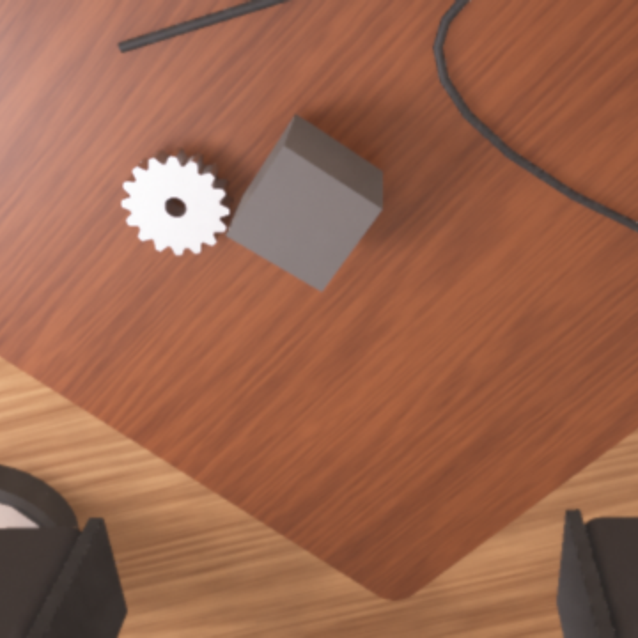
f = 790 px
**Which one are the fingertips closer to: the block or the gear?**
the block

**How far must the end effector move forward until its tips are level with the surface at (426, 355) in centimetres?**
roughly 27.0 centimetres

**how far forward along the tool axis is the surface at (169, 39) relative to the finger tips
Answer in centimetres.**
roughly 26.2 centimetres

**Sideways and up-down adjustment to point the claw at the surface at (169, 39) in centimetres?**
8.8 centimetres to the left / 2.3 centimetres up

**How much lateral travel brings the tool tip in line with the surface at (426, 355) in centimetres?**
1.5 centimetres to the right

